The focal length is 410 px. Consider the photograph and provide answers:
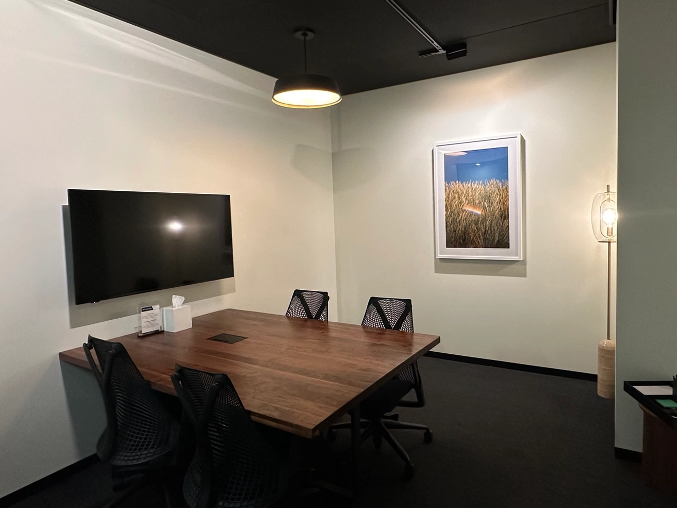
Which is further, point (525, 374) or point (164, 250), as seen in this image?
point (525, 374)

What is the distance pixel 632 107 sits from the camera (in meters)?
2.30

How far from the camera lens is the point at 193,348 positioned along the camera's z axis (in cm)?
276

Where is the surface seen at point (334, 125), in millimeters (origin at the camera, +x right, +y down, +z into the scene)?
(-13, -1639, 5188)

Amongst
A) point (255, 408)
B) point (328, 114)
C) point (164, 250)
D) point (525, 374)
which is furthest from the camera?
point (328, 114)

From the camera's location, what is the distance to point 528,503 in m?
2.25

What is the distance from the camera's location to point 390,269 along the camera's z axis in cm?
493

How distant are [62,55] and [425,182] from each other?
329 centimetres

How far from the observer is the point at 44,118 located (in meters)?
2.78

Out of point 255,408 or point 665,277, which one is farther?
point 665,277

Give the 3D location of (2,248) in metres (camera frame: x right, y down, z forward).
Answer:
(-1.94, -0.04, 2.63)

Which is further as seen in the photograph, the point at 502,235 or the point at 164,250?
the point at 502,235

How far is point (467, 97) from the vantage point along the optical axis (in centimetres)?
419

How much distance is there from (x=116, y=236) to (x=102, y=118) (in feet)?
2.78

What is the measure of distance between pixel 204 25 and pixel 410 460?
11.4 feet

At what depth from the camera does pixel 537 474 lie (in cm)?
249

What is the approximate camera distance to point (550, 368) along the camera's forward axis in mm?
3926

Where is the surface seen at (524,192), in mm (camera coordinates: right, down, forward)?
(1880, -621, 3956)

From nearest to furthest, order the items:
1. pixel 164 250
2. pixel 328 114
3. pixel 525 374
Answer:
pixel 164 250, pixel 525 374, pixel 328 114

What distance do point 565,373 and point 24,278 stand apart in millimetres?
4370

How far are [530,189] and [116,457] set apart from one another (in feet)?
12.6

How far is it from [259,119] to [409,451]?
11.0 feet

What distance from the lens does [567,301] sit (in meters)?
3.78
